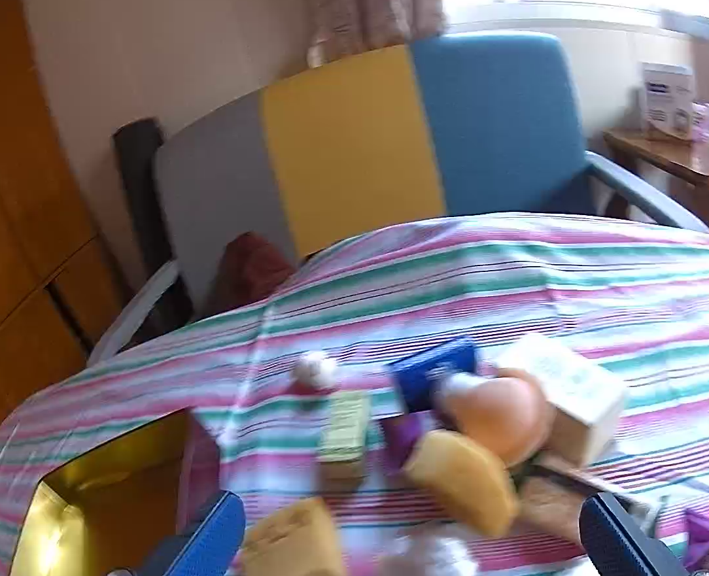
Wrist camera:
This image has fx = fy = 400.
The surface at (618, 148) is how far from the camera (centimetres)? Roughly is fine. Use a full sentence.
The surface at (618, 148) lies at roughly 93 cm from the camera.
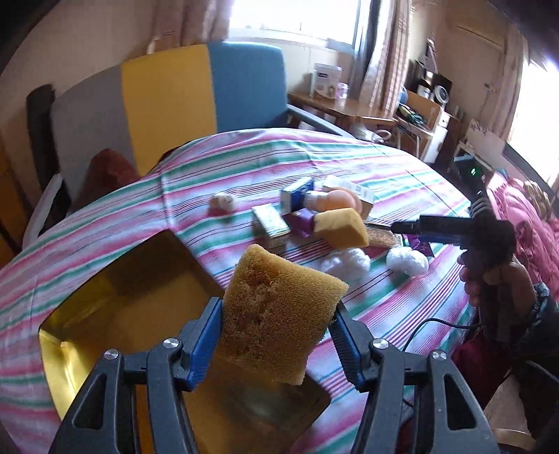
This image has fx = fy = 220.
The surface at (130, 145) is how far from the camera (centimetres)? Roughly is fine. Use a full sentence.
The surface at (130, 145) lies at roughly 67 cm from the camera.
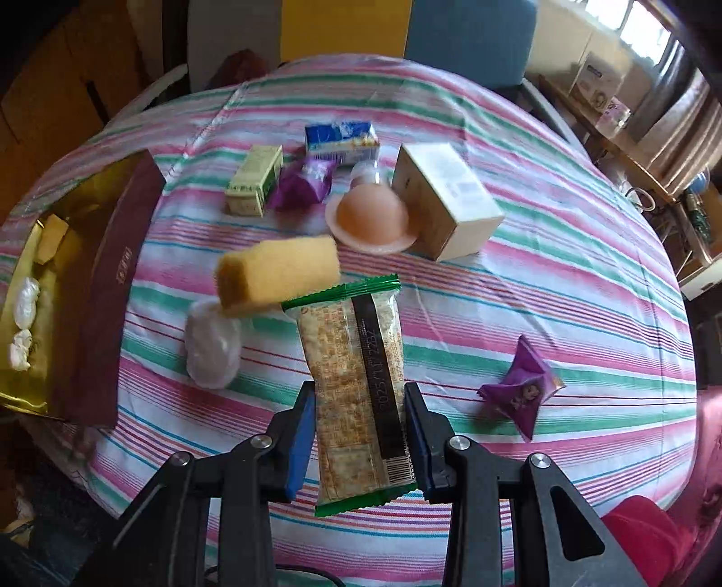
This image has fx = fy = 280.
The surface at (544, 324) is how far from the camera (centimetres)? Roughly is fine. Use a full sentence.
The surface at (544, 324) lies at roughly 21 cm from the camera.
